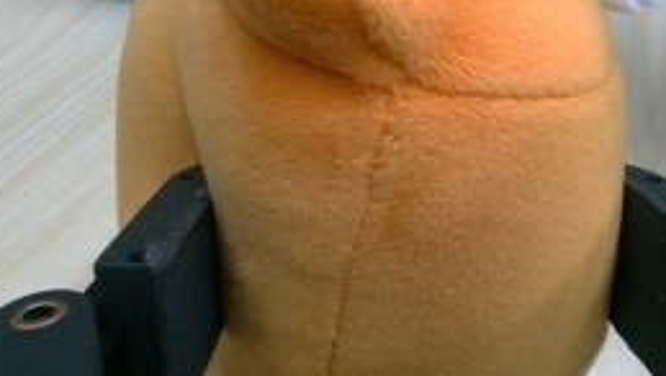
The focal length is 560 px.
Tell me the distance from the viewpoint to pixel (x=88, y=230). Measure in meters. Around 0.198 m.
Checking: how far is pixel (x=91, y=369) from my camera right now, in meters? Around 0.057 m.
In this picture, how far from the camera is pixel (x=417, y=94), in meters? Around 0.061 m.
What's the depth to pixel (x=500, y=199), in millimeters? Around 64 mm.
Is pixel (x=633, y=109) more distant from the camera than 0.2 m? Yep.
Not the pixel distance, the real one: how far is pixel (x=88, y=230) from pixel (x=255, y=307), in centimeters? Around 14.2 cm.
